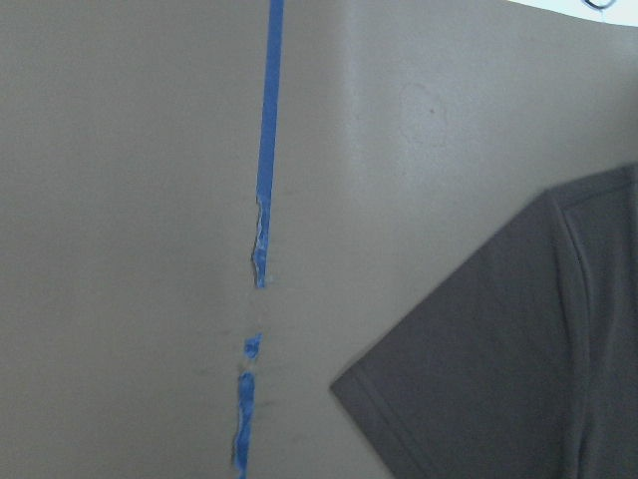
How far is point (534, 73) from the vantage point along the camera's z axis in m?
0.381

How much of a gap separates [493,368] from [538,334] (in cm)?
4.3

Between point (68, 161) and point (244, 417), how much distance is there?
0.189 metres

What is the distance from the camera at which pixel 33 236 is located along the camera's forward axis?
0.270 metres

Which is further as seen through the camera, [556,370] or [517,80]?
[517,80]

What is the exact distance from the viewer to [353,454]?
279 millimetres

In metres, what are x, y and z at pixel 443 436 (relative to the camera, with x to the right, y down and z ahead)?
(0.078, 0.123, 0.294)

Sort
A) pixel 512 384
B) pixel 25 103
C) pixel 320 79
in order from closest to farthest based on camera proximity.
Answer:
pixel 25 103 < pixel 512 384 < pixel 320 79

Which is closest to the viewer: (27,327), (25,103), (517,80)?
(27,327)

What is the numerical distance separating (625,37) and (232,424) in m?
0.459

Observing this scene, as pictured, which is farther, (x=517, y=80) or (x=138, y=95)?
(x=517, y=80)

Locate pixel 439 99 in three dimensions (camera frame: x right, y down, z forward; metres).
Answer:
(0.091, -0.109, 0.354)

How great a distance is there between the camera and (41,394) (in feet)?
0.827

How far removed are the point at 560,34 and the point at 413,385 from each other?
324mm

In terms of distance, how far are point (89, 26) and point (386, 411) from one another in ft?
1.039

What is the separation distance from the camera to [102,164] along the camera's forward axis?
0.288 metres

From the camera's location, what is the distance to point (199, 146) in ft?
0.998

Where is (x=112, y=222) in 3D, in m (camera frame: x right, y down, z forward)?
(-0.126, -0.012, 0.281)

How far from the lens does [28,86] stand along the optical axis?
0.289m

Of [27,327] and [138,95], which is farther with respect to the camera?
[138,95]

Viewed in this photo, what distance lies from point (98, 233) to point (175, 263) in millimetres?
49

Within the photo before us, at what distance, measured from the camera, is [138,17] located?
0.316 m

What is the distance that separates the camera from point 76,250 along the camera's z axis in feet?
0.897
